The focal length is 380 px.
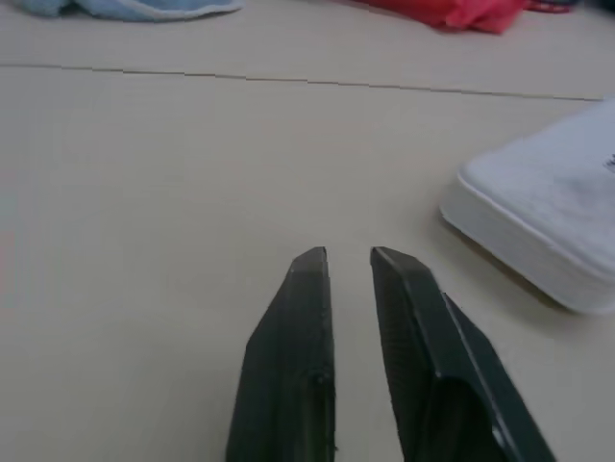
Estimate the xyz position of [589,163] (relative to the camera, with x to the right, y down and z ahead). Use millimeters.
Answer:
(124, -30, 164)

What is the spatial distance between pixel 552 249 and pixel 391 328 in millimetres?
93

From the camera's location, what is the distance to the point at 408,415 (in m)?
0.066

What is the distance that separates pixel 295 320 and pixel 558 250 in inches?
4.50

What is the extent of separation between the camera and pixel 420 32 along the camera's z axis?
0.383 metres

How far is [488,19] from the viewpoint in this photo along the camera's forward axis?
0.393 m

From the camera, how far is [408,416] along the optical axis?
66mm

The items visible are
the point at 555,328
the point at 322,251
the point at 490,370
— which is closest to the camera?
the point at 490,370

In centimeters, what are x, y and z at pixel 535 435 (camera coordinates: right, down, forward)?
(3.4, 3.0, 5.5)

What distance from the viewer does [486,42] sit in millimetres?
381

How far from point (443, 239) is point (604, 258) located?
5.9cm

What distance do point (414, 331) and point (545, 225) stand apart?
101 mm

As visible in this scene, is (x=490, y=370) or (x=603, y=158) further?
(x=603, y=158)

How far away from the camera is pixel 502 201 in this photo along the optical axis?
5.74 inches

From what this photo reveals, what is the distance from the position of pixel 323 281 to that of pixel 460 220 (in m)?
0.106

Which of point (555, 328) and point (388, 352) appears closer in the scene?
point (388, 352)

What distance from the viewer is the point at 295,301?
0.069 meters

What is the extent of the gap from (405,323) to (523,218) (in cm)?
9.9

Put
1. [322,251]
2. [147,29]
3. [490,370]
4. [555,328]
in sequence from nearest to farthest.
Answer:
[490,370]
[322,251]
[555,328]
[147,29]

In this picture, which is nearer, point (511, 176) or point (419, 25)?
point (511, 176)

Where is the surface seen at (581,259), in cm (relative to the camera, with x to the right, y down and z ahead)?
(9.4, 0.9, 12.8)

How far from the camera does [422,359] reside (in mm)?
61

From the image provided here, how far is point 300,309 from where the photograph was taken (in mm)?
67
